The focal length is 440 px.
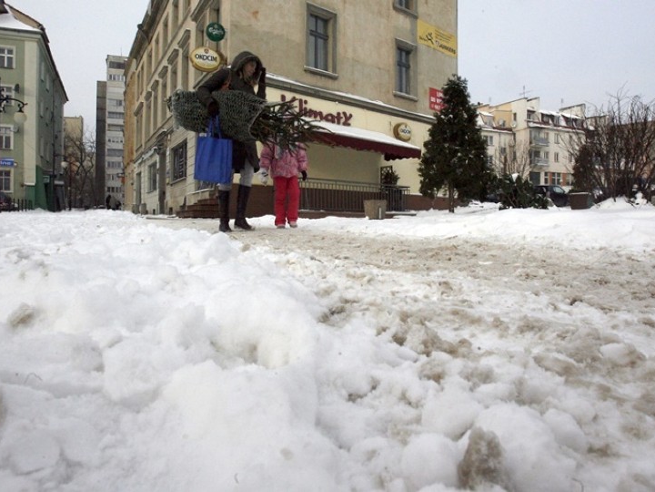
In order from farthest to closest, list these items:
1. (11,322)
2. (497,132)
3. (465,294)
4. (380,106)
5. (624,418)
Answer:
(497,132), (380,106), (465,294), (11,322), (624,418)

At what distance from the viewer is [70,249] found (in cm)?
298

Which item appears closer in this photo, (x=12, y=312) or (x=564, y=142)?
(x=12, y=312)

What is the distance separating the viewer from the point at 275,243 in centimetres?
403

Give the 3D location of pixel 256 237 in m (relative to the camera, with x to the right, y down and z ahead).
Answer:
(-0.74, -0.09, 4.59)

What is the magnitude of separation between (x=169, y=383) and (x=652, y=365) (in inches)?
52.8

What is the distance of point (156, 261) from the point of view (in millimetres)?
2556

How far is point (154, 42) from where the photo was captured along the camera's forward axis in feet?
75.0

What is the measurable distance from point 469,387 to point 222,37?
535 inches

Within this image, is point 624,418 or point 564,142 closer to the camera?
point 624,418

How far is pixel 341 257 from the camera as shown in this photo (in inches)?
132

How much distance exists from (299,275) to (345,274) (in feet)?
0.86

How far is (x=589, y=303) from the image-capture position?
80.7 inches

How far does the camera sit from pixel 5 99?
17.9 metres

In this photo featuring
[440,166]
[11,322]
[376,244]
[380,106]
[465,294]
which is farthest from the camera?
[380,106]

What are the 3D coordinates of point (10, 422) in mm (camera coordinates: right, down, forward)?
(-634, 352, 877)

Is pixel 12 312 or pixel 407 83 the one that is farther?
pixel 407 83

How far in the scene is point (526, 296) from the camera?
217 cm

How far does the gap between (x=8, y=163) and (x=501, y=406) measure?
108 ft

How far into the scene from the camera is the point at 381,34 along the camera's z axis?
1611 centimetres

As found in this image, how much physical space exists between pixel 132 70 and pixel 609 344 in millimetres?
33742

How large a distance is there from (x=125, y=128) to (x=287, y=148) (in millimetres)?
32373

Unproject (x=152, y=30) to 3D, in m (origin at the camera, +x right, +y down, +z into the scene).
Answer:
(-9.31, -11.43, 23.40)
